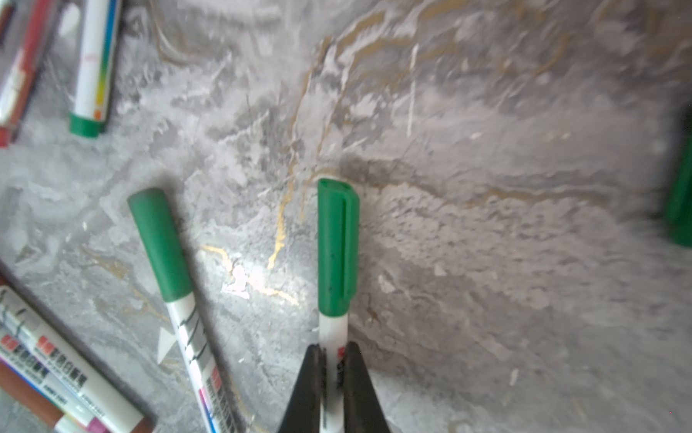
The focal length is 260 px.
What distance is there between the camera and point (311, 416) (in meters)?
0.064

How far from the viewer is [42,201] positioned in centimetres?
11.0

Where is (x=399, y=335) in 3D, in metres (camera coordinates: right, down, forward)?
(0.020, 0.042, 0.099)

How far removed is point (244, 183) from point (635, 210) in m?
0.127

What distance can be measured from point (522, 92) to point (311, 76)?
6.7 cm

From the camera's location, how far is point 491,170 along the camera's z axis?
0.085 meters

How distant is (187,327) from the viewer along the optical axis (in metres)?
0.103

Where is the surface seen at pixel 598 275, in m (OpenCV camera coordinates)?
(0.080, 0.017, 0.087)

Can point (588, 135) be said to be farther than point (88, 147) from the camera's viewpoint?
No

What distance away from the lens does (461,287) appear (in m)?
0.093

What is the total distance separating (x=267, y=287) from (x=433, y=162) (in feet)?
0.248

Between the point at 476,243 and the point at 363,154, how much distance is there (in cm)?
4.7

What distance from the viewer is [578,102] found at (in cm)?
7.9

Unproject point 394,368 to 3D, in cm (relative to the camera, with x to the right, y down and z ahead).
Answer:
(1.8, 5.4, 10.1)

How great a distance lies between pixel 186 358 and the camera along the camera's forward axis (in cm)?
10.4

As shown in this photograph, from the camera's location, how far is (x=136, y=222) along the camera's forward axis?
9.4 centimetres

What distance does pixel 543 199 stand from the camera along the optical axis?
8.5 centimetres

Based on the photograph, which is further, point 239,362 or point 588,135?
point 239,362

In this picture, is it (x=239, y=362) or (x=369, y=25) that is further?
(x=239, y=362)

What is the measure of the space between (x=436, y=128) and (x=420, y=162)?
0.036ft

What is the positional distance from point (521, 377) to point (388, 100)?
0.102 m
